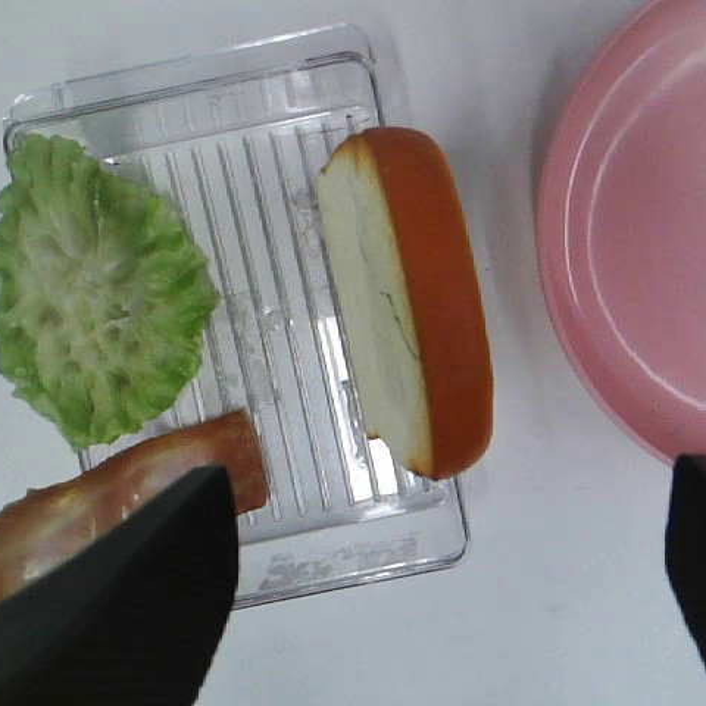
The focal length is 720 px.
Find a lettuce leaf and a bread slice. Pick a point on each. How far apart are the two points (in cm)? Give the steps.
Lettuce leaf: pixel (105, 294), depth ≈ 28.5 cm
Bread slice: pixel (389, 202), depth ≈ 17.3 cm
Gap across the image ≈ 12.1 cm
Depth gap = 28.5 - 17.3 = 11.2 cm
Total distance = √(gap across the image² + depth gap²) = √(12.1² + 11.2²) = 16.5 cm
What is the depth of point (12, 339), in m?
0.23
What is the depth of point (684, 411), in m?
0.30
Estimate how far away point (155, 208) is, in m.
0.30
